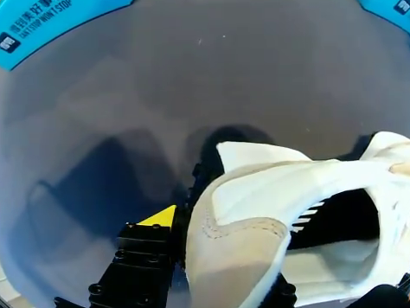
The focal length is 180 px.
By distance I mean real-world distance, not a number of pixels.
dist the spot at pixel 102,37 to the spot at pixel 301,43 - 255 mm.
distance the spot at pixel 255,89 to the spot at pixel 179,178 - 112 mm.
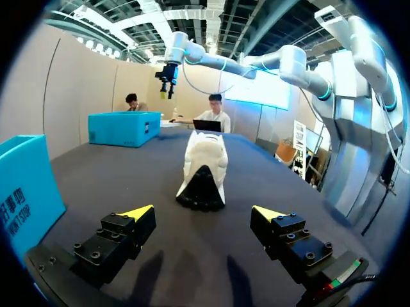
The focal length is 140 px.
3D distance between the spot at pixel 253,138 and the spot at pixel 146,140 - 2067 mm.
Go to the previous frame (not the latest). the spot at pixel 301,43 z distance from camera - 162 mm.
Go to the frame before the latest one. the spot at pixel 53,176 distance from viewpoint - 180 mm.
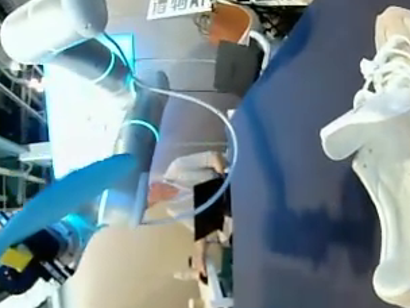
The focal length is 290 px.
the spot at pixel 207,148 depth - 2290 mm.
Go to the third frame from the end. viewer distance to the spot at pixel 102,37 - 180 mm.
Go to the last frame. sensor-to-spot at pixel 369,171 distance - 221 mm.
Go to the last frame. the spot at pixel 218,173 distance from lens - 1841 mm.
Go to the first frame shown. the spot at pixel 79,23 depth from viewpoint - 179 mm.
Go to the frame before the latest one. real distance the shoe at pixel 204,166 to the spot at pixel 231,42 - 5301 mm.
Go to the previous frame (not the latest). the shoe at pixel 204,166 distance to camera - 212 mm.
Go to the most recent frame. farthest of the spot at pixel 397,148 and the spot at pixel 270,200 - The spot at pixel 270,200.
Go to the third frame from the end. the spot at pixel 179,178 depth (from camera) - 168 mm.
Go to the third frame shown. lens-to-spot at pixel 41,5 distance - 371 mm.
